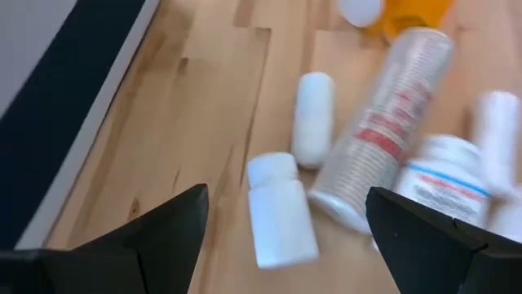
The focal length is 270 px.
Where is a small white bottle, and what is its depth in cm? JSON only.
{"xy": [280, 210], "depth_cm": 18.0}
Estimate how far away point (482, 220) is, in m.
0.163
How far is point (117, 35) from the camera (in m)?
0.239
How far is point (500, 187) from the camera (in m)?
0.179
